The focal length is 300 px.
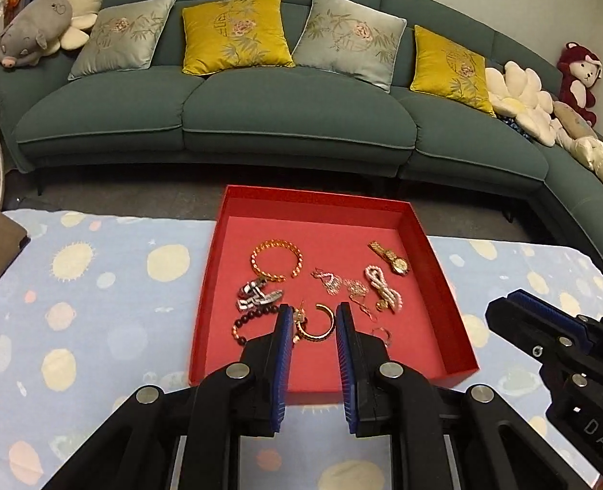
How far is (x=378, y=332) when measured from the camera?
28.7 cm

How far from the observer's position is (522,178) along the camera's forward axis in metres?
0.904

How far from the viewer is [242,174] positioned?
3.703ft

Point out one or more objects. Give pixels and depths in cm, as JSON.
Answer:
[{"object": "red tray", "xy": [440, 272], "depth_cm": 29.4}]

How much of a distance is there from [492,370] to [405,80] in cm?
122.3

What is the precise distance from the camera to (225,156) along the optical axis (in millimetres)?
842

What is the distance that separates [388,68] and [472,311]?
1058 mm

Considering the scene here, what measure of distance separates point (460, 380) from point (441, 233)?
3.021 feet

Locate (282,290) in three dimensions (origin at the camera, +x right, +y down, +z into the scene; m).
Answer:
(-0.020, 0.046, 0.299)

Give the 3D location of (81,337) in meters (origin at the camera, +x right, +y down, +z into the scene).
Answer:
(-0.221, 0.092, 0.228)

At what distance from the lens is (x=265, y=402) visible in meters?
0.072

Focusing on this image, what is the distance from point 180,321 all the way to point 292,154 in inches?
26.42

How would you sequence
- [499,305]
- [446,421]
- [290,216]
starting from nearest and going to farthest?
[446,421]
[499,305]
[290,216]

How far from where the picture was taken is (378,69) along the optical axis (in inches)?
39.34

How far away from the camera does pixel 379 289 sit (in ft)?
1.041

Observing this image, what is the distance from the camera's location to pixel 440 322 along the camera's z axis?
0.928 ft

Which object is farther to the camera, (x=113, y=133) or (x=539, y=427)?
(x=113, y=133)

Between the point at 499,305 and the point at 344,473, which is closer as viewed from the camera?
the point at 499,305
